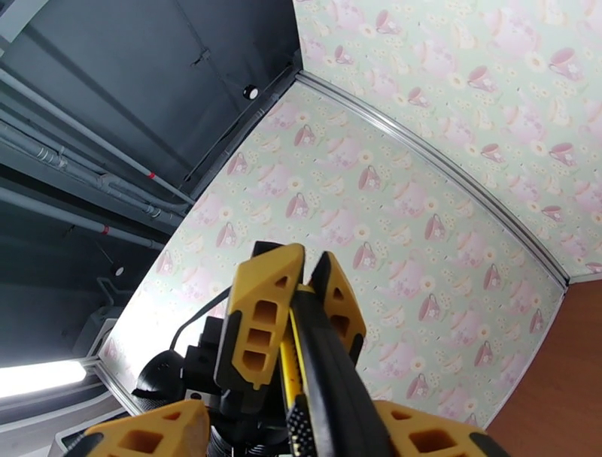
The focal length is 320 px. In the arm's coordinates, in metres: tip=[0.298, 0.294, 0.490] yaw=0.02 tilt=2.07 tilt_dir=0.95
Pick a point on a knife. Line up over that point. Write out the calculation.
Knife: pixel (323, 376)
Spot straight below the gripper: (298, 408)
Gap right in the picture ≈ 0.014 m
Gap up in the picture ≈ -0.019 m (measured in the arm's xy plane; from this camera angle, the point appears above the landing spot)
Picture right, in the arm's axes = (cos(yaw), sin(yaw)) = (cos(0.02), sin(0.02)) = (1.000, 0.020)
Picture up, in the arm's axes = (-sin(yaw), cos(yaw)) = (-0.020, 1.000)
Move = gap right * picture right + gap up * picture up = 0.014 * (1.000, 0.020) + (-0.019) * (-0.020, 1.000) = (0.014, -0.019) m
Goal = tip + move = (0.298, 0.294) + (0.014, -0.019) = (0.312, 0.275) m
Distance to move = sqrt(0.014^2 + (-0.019)^2) = 0.024 m
Already lined up (within 0.02 m)? 0.024 >= 0.02, so no
